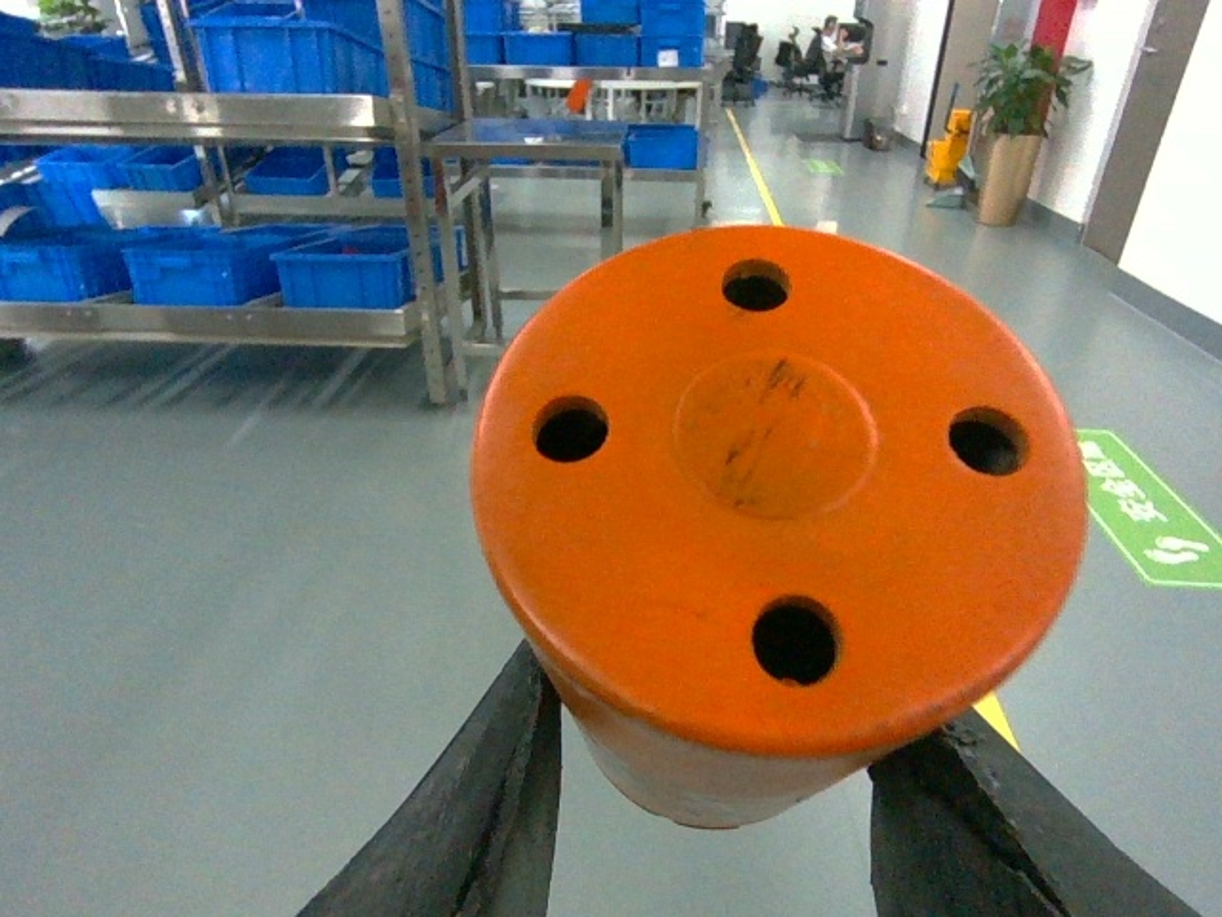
Is the breadth of the orange cap smaller than 20 mm?

no

